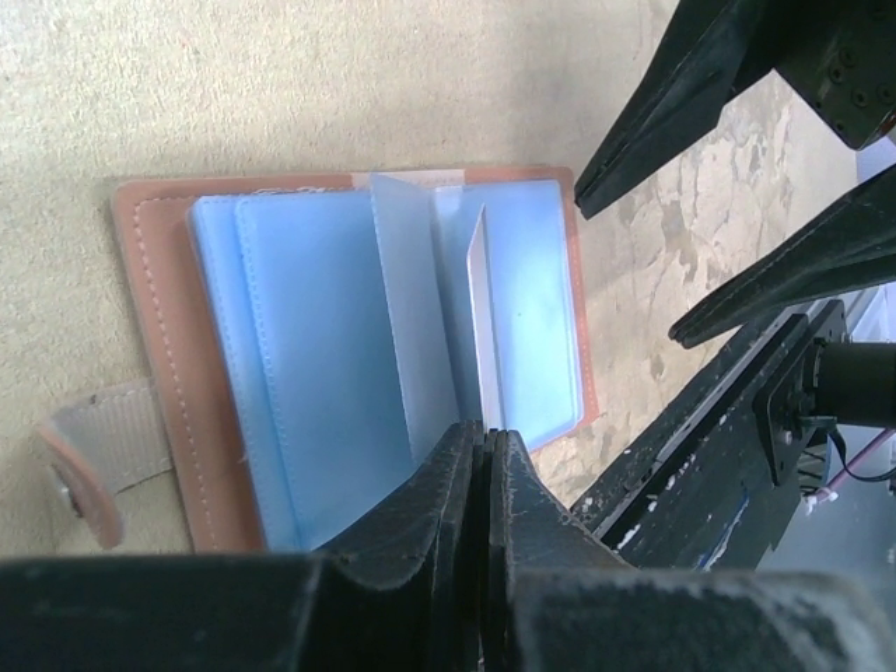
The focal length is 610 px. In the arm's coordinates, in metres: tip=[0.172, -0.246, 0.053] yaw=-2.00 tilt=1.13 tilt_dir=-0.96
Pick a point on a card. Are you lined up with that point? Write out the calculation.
Card: pixel (476, 315)
Spot straight below the gripper: (390, 427)
Offset right in the picture ≈ 0.009 m
Offset up in the picture ≈ 0.031 m
Picture right, in the arm's axes = (cos(yaw), sin(yaw)) = (cos(-2.00), sin(-2.00)) = (-0.416, -0.909)
Picture up, in the arm's axes = (-sin(yaw), cos(yaw)) = (0.909, -0.416)
Move = offset right · picture right + offset up · picture up = 0.009 · (-0.416, -0.909) + 0.031 · (0.909, -0.416) = (0.024, -0.021) m
Target = tip + move = (0.172, -0.246) + (0.024, -0.021) = (0.196, -0.267) m
Length of the move = √(0.024² + (-0.021)²) = 0.032 m
Lined up (within 0.02 m)? 0.032 ≥ 0.02, so no
